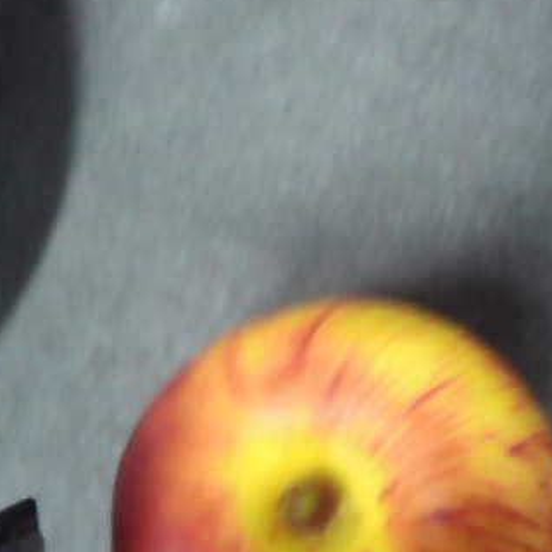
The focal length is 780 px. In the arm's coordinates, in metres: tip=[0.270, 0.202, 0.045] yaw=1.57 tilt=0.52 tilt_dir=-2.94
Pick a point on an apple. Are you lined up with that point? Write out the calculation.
Apple: pixel (338, 520)
Spot straight below the gripper: (304, 522)
Offset right in the picture ~ 0.008 m
Offset up in the picture ~ 0.001 m
Picture right, in the arm's axes = (cos(yaw), sin(yaw)) = (cos(1.57), sin(1.57)) = (0.001, 1.000)
Picture up, in the arm's axes = (-sin(yaw), cos(yaw)) = (-1.000, 0.001)
Move = offset right * picture right + offset up * picture up = 0.008 * (0.001, 1.000) + 0.001 * (-1.000, 0.001) = (-0.001, 0.008) m
New position = tip + move = (0.270, 0.202) + (-0.001, 0.008) = (0.269, 0.210) m
Length of the move = sqrt((-0.001)**2 + 0.008**2) = 0.008 m
Lined up (within 0.02 m)? 0.008 < 0.02, so yes
